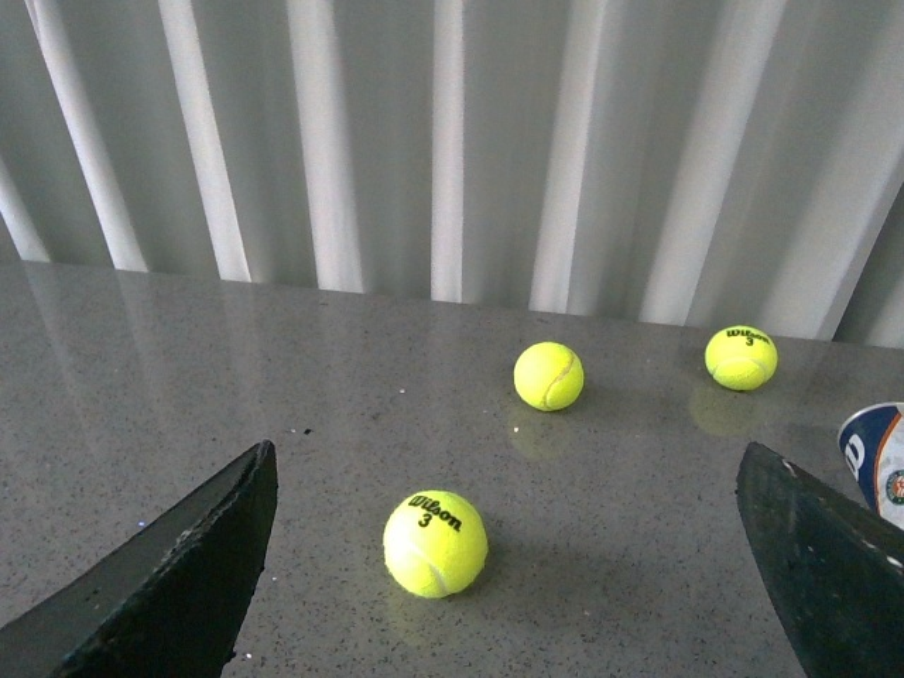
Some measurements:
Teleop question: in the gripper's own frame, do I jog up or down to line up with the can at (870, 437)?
down
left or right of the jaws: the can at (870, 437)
right
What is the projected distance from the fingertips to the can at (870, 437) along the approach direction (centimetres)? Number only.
24
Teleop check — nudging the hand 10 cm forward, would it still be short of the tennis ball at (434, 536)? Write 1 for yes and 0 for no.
1
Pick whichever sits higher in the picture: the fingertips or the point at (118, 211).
the point at (118, 211)
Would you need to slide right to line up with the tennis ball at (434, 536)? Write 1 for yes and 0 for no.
0
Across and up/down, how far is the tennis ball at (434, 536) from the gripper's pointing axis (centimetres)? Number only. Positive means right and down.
[-2, 20]
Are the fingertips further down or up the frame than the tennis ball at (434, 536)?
up
